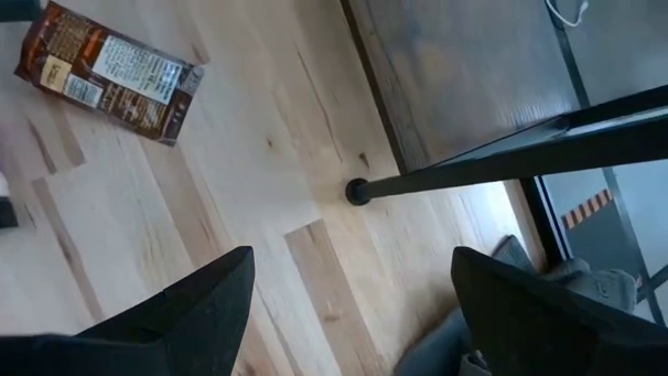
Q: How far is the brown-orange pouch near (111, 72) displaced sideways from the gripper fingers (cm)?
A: For the brown-orange pouch near (111, 72): 18.9 cm left.
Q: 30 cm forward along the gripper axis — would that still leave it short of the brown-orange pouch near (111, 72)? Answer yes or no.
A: No
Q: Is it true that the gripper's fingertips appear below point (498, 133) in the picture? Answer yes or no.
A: Yes.
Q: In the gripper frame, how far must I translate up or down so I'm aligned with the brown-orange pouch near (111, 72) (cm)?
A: Move 5.2 cm up.
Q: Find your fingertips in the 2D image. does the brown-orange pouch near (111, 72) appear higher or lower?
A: The brown-orange pouch near (111, 72) is higher in the 2D image.
